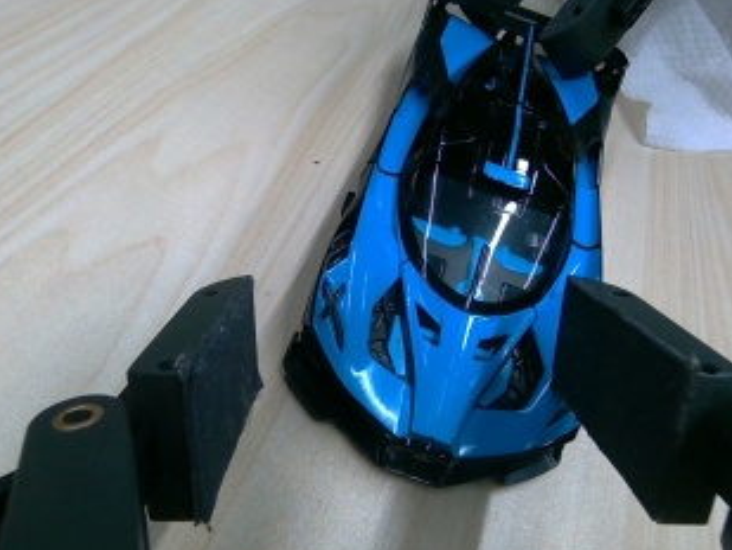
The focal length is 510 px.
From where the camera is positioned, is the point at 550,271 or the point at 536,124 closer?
the point at 550,271

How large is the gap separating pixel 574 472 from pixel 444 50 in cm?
11.8

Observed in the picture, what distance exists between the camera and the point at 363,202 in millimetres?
120

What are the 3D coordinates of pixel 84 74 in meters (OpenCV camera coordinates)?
(-0.089, -0.063, 0.159)

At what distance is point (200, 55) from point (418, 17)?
0.317ft

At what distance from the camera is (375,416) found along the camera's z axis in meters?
0.10

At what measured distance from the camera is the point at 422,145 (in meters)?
0.13

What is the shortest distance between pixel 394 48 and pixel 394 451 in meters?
0.16

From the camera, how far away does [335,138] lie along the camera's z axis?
166 millimetres

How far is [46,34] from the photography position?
166mm

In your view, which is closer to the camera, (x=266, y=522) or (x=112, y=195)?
(x=266, y=522)

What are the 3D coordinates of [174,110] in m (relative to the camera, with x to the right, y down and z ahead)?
(-0.060, -0.051, 0.159)

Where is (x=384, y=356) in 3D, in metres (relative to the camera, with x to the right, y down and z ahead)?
(0.004, 0.017, 0.106)

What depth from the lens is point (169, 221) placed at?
0.14 meters

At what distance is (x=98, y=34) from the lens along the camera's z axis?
0.17 metres

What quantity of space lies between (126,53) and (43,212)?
0.231 ft

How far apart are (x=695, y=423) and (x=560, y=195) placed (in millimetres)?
78

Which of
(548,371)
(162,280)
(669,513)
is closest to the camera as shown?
(669,513)

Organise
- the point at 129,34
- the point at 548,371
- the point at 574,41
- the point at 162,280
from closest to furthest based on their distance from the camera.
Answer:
1. the point at 548,371
2. the point at 162,280
3. the point at 574,41
4. the point at 129,34

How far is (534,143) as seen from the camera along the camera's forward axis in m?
0.14

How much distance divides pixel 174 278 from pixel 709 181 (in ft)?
0.64

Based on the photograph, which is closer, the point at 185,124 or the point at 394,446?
the point at 394,446

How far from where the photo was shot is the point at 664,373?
0.220 feet
